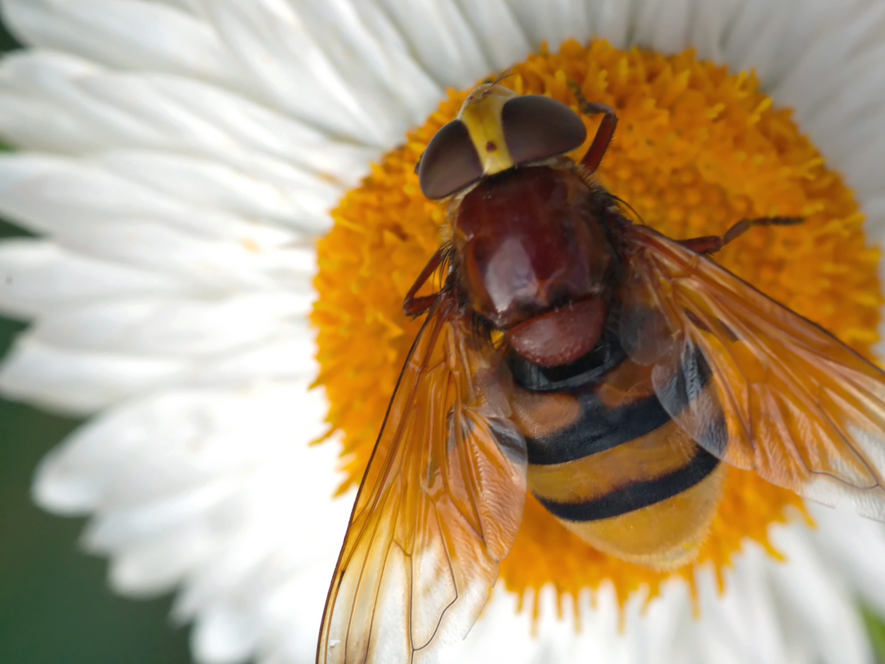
the hoverfly z-depth = 62 mm
